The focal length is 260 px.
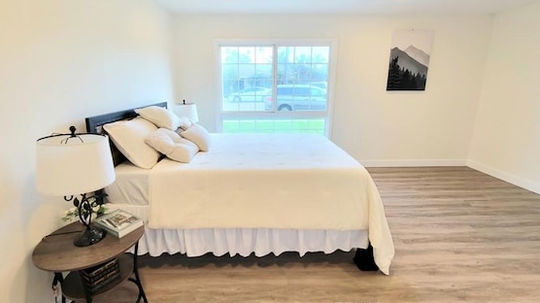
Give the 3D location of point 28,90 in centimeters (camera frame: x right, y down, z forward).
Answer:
(-127, -32, 132)

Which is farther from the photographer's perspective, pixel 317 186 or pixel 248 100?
pixel 248 100

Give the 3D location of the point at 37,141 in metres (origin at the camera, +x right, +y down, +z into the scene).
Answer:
(-1.15, -0.05, 1.25)

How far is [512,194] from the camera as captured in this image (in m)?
3.47

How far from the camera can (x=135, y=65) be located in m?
2.59

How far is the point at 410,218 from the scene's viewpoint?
2.79 metres

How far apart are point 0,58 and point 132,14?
161 centimetres

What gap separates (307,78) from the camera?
4.12 meters

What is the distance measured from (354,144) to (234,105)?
2.04 meters

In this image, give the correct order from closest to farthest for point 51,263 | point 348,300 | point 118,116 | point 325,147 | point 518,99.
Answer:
point 51,263, point 348,300, point 118,116, point 325,147, point 518,99

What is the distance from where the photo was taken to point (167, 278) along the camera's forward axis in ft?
6.27

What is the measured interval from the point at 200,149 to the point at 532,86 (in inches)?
168

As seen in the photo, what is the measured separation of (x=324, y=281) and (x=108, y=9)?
8.82 ft

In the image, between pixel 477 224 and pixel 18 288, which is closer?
pixel 18 288

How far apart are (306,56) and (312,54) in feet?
0.31

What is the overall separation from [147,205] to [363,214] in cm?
155

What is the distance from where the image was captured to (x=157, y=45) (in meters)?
3.18

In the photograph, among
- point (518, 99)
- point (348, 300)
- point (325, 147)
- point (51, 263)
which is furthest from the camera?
point (518, 99)

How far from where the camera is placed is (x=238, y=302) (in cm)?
173

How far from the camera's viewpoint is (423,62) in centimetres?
405

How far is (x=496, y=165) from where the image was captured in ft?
13.3

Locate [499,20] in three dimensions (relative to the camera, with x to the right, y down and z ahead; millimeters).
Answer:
(3304, -1890, 3874)
